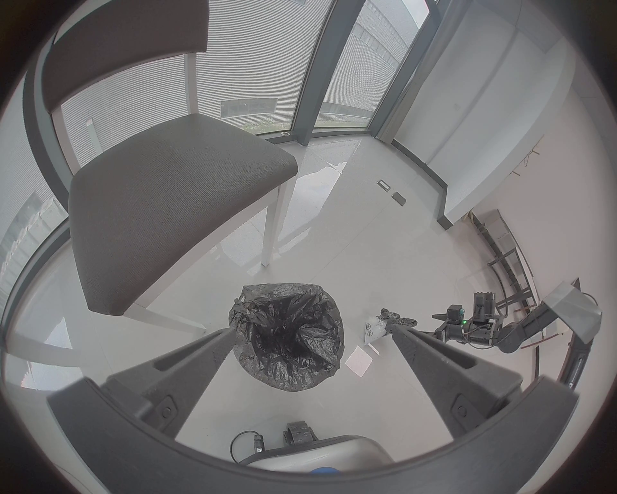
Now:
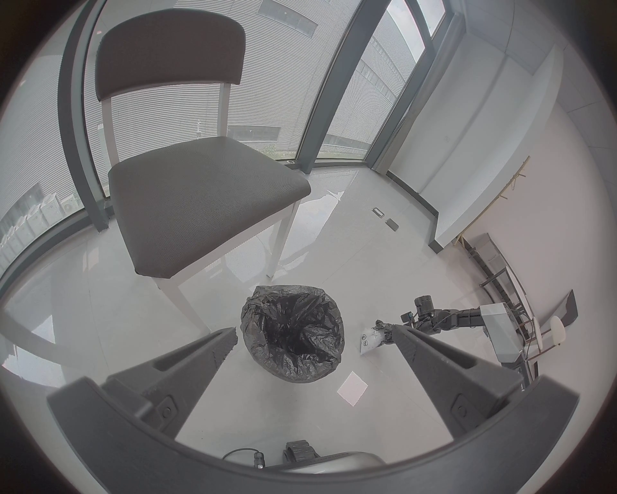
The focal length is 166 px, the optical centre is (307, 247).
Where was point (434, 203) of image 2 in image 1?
[443, 175]
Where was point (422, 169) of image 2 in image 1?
[430, 139]
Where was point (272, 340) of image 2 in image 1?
[267, 343]
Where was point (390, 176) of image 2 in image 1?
[396, 145]
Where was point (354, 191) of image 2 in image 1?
[357, 163]
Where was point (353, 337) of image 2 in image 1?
[357, 326]
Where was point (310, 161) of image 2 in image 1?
[306, 132]
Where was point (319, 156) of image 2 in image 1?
[318, 126]
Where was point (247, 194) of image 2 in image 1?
[207, 187]
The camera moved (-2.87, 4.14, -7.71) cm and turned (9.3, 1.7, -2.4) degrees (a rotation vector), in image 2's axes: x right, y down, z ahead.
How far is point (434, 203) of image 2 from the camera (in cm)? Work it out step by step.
In image 1: (443, 175)
Lens distortion: too large to triangulate
Estimated depth: about 217.5 cm
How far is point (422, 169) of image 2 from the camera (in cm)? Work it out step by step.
In image 1: (430, 139)
Lens distortion: too large to triangulate
Estimated depth: about 208.6 cm
